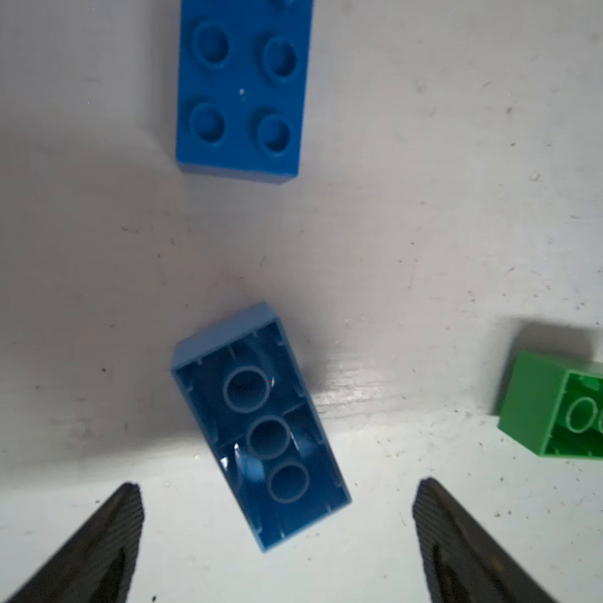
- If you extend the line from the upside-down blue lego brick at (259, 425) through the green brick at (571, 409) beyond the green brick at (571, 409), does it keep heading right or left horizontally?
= right
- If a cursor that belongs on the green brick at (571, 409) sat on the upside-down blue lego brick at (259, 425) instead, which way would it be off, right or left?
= left
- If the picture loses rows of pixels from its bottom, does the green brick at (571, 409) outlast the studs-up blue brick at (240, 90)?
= no
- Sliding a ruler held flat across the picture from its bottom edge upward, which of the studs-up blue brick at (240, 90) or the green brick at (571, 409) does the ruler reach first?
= the green brick
